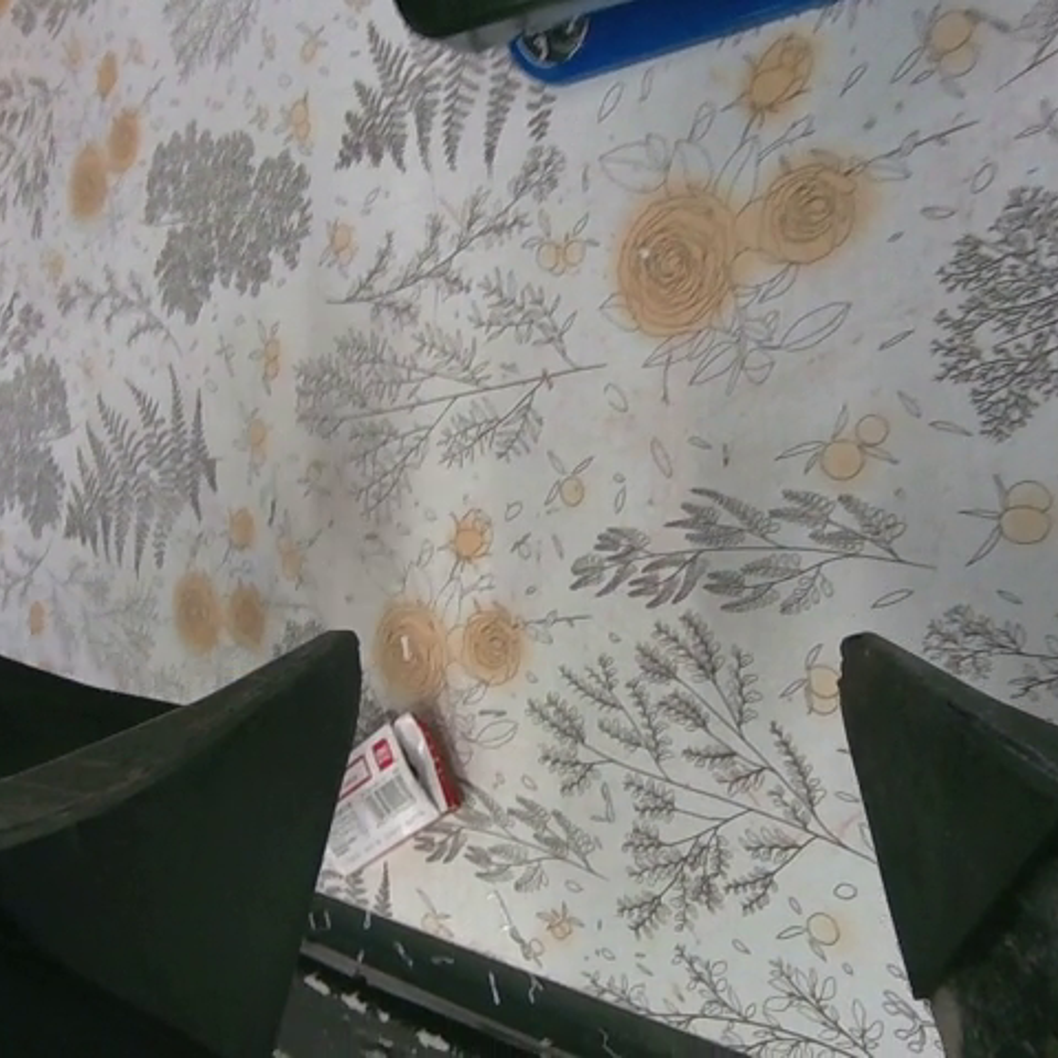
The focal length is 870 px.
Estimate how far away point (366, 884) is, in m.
0.349
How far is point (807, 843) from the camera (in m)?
0.240
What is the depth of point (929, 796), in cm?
10.6
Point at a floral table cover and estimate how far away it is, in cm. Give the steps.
Pixel: (607, 395)
Endpoints: (595, 80), (595, 992)
Size in pixels = 992 - 80 = 912 px
Physical size ~ 29.3 cm
Distance from the camera = focal length * physical size / size in pixels = 870 * 29.3 / 912 = 28.0 cm
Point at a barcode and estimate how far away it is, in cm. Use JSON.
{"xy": [391, 794], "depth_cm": 30.9}
